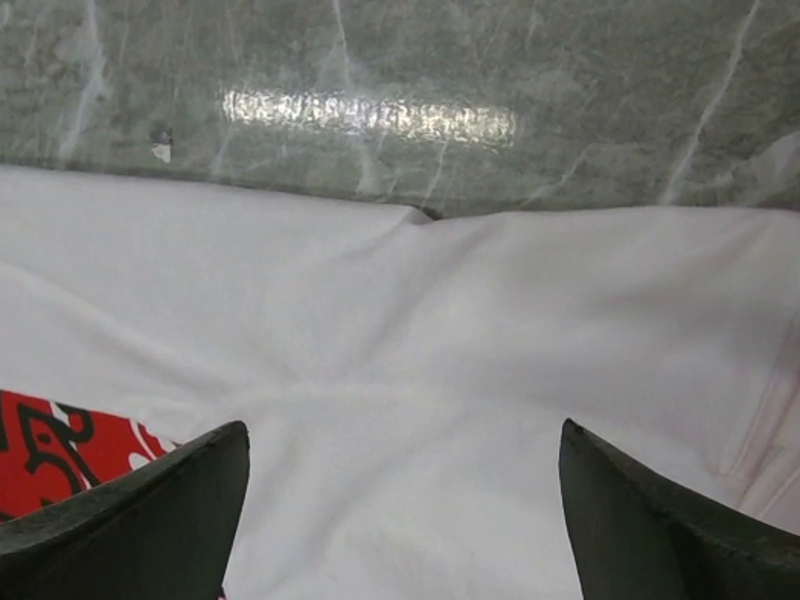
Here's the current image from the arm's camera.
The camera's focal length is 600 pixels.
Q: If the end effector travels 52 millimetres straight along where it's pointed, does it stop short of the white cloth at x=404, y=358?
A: Yes.
